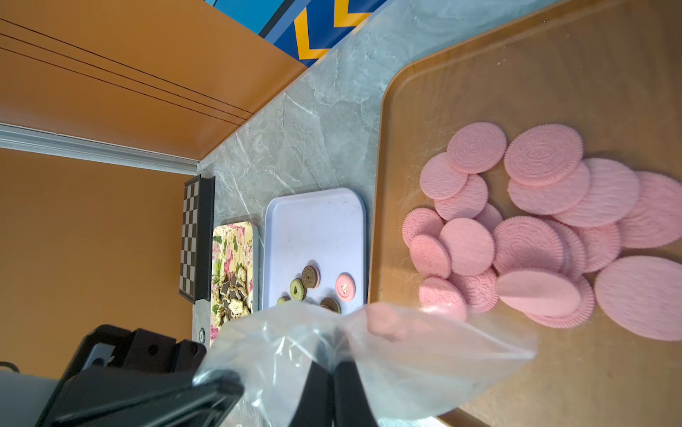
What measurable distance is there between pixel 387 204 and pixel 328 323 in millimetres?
196

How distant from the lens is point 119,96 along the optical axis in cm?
48.3

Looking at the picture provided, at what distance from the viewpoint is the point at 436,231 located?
22.8 centimetres

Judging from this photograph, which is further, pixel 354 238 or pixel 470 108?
pixel 354 238

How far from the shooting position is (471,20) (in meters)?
0.22

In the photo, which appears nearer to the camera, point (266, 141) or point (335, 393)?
point (335, 393)

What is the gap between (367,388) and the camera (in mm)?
92

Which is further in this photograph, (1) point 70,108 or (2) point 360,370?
(1) point 70,108

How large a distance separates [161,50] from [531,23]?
0.48m

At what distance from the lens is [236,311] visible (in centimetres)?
47.6

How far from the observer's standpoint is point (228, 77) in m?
0.45

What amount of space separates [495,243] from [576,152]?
7.5 cm

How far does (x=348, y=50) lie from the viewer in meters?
0.34

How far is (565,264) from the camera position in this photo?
15.5 cm

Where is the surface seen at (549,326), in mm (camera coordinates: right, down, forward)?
(153, 77, 168)

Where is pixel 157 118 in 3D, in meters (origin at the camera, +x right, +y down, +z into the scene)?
(-0.419, -0.199, 0.568)

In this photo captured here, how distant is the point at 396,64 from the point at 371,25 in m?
0.08

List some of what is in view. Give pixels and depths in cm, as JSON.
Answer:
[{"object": "large pink cookies", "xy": [535, 207], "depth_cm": 17.2}]
